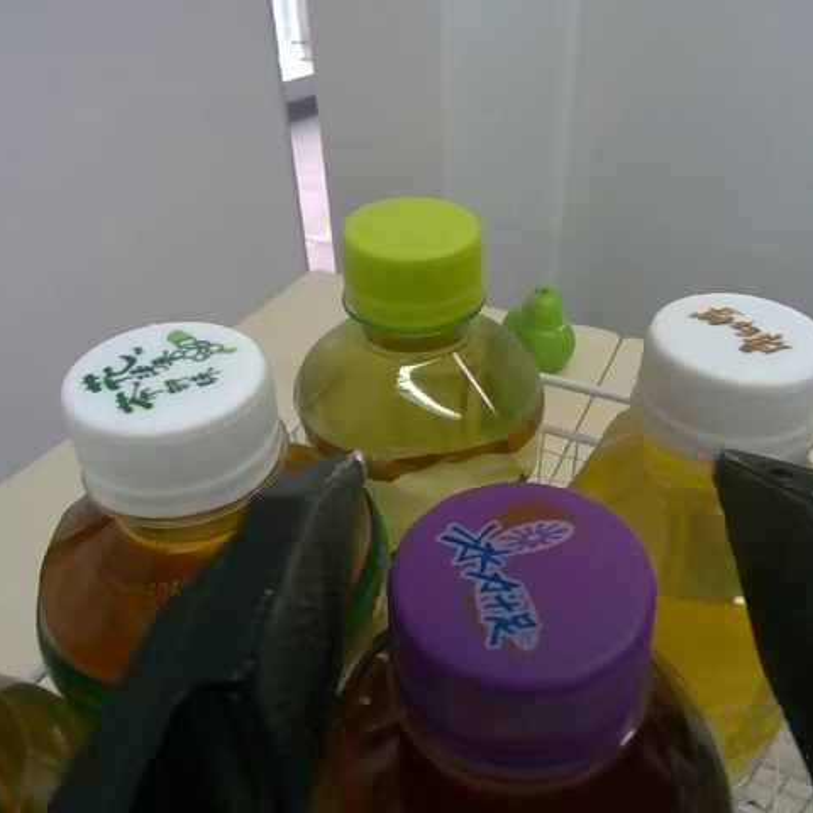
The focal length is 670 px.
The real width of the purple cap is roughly 29 mm.
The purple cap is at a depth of 77 mm.
